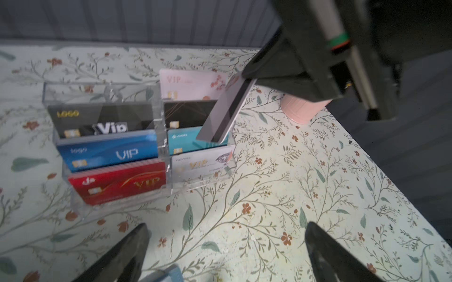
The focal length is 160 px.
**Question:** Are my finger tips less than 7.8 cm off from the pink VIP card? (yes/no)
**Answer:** no

